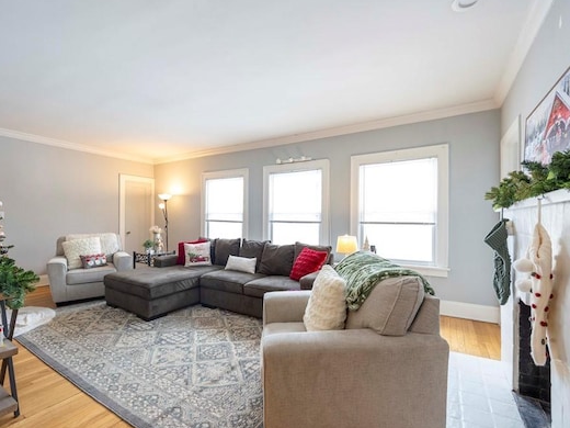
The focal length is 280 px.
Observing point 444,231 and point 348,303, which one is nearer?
point 348,303

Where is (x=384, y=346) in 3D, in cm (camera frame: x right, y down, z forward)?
(48, 64, 134)

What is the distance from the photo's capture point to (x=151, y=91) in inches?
118

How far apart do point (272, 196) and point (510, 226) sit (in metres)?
3.45

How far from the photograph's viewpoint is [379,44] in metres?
2.15

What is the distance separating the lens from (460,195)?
10.9ft

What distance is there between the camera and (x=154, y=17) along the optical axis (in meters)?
1.90

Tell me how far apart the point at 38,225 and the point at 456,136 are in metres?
6.33

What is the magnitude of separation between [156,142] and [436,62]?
4.36m

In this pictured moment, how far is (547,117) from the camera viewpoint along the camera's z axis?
165 cm

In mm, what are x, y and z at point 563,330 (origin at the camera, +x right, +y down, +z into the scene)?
(1096, 459, 1078)

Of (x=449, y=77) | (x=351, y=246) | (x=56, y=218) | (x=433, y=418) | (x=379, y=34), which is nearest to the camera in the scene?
(x=433, y=418)

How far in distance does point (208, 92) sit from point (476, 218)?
333 cm

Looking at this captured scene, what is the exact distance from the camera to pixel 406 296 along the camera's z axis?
4.57 feet

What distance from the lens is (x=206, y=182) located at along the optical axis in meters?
5.66

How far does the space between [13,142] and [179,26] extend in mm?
4214

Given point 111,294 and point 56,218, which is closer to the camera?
point 111,294

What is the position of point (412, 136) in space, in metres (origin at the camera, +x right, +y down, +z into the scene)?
(1.65, -0.99, 3.63)

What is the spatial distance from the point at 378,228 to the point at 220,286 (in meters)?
2.24

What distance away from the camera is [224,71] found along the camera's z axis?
259 cm

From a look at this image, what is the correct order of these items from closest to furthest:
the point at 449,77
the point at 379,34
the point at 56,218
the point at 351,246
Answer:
the point at 379,34 < the point at 449,77 < the point at 351,246 < the point at 56,218

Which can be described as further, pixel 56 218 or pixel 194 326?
pixel 56 218

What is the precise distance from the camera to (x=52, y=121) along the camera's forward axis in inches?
155
